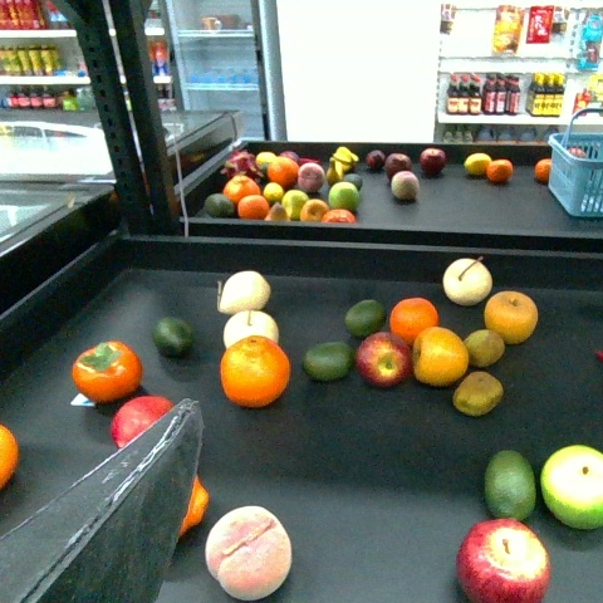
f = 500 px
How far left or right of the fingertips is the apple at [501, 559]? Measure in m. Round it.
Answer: right 0.12
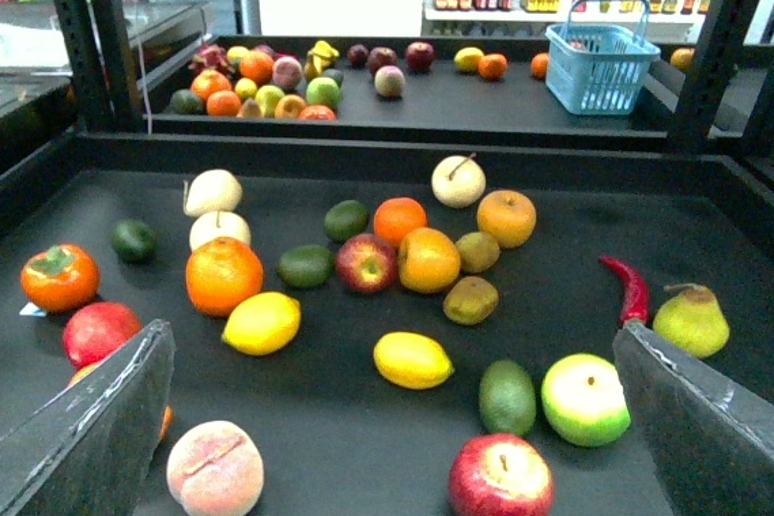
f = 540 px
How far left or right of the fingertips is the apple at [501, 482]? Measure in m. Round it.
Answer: right 0.11
